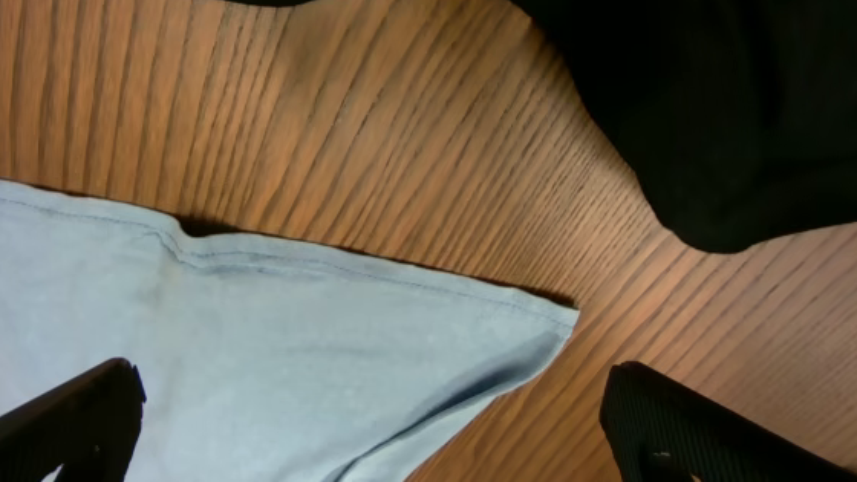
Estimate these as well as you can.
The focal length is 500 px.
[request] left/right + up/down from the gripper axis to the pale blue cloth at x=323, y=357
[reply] 25 millimetres to the left, then 103 millimetres down.
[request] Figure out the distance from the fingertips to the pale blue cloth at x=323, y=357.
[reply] 163 millimetres.
